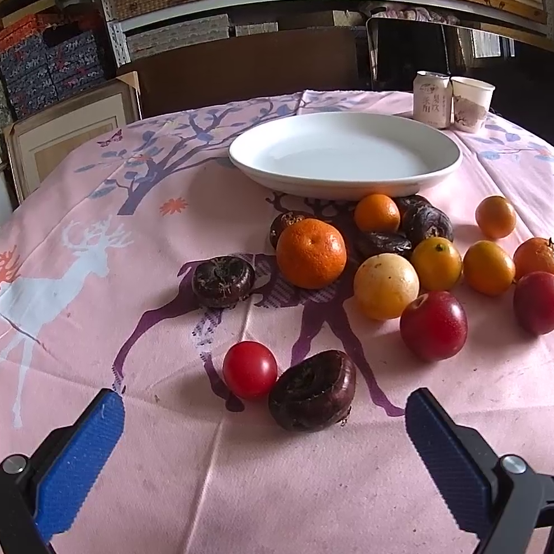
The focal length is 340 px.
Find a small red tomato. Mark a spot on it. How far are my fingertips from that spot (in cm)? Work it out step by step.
Where the fingertips would meet: at (263, 386), depth ≈ 13.1 cm
Small red tomato: at (251, 367), depth ≈ 16.8 cm
Ahead = object depth − fingertip depth = 16.8 − 13.1 = 3.7 cm
Right of the fingertips ≈ -0.6 cm
Down from the fingertips ≈ 0.0 cm
Total distance = √(ahead² + right² + down²) = √(3.7² + (-0.6)² + 0.0²) = 3.7 cm
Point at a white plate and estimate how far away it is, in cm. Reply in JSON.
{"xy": [338, 154], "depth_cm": 38.2}
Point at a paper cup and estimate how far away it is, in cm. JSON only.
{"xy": [471, 96], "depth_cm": 38.7}
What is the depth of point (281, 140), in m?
0.415
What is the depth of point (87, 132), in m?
1.095
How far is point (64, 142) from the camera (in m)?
1.103
